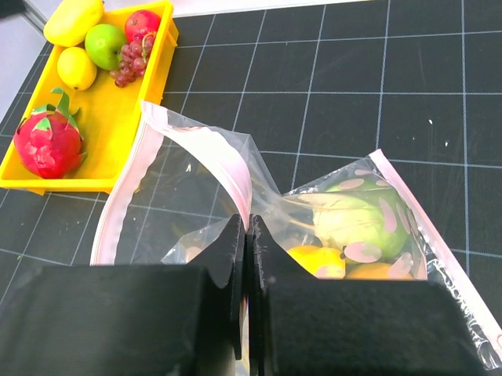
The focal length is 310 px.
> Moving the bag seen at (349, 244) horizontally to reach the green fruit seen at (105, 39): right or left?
Left
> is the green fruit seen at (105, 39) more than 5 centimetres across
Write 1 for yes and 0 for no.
1
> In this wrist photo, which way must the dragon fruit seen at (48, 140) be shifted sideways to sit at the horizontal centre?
Right
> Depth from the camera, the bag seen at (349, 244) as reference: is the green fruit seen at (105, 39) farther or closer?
Farther
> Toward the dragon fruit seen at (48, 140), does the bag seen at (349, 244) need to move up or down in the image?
Up
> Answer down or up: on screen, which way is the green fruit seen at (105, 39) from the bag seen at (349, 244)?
Up
